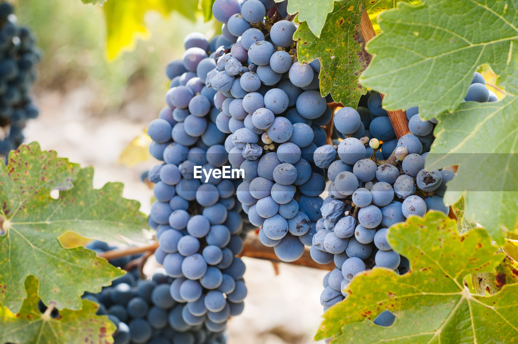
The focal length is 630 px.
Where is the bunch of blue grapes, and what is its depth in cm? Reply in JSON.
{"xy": [197, 201], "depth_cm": 35.1}
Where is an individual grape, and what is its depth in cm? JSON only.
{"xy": [289, 249], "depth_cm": 31.3}
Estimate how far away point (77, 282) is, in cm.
33.3
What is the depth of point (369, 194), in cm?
28.3
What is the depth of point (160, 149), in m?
0.354
